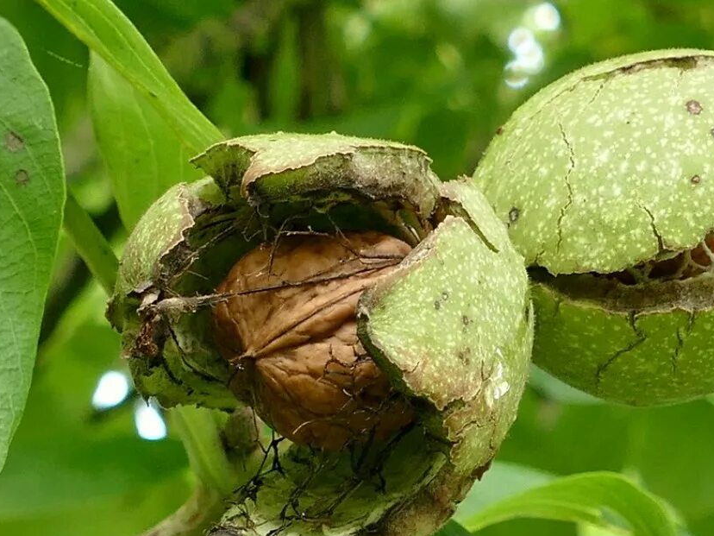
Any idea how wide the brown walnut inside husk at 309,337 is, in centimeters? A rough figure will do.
About 3 centimeters.

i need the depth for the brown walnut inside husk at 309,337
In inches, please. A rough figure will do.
About 9 inches.

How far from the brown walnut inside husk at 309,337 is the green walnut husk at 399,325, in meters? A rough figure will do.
About 0.02 meters apart.

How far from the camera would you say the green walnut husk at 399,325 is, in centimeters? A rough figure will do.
Depth: 22 centimeters.

